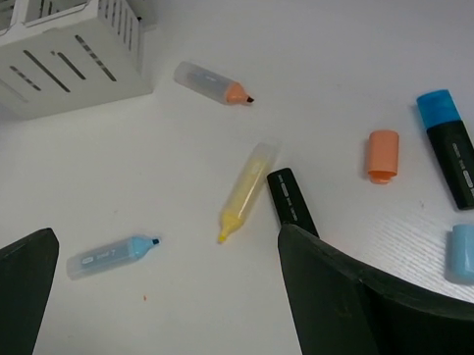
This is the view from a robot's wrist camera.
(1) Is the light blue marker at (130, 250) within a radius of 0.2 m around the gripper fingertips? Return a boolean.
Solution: false
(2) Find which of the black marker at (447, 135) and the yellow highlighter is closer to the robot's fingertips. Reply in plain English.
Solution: Comparing the black marker at (447, 135) with the yellow highlighter, the fingertips are nearer to the yellow highlighter.
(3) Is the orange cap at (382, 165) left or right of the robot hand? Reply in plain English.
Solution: To center on the orange cap at (382, 165), the arm must translate right.
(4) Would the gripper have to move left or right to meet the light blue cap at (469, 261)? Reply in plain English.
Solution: To reach the light blue cap at (469, 261), the hand has to go right.
